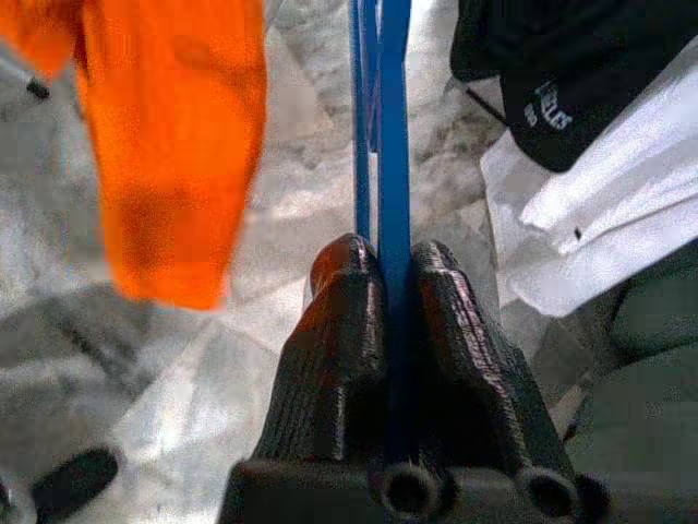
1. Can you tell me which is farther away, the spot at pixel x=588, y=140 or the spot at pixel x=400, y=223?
the spot at pixel x=588, y=140
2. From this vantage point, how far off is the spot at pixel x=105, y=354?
70.4 centimetres
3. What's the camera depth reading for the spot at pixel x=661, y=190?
59.9 centimetres
